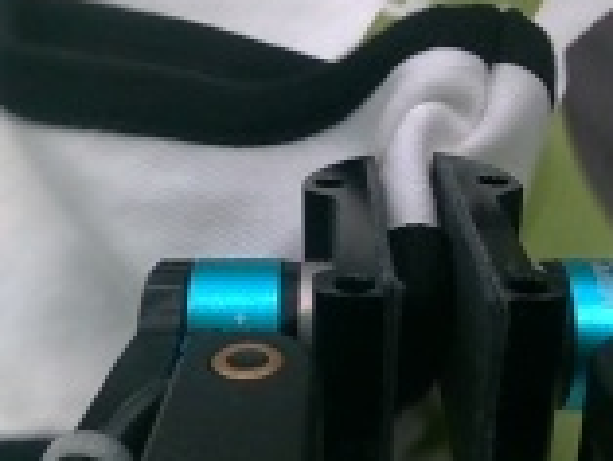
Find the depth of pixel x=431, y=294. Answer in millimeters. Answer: I'd estimate 91 mm.
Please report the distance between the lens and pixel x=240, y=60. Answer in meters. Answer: Depth: 0.126 m.
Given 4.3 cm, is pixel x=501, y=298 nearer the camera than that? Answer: no
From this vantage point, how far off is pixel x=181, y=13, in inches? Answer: 5.8 in from the camera.
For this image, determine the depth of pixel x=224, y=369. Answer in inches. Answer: Roughly 2.9 in from the viewpoint.
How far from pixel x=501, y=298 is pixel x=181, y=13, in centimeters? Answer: My estimate is 9.1 cm.
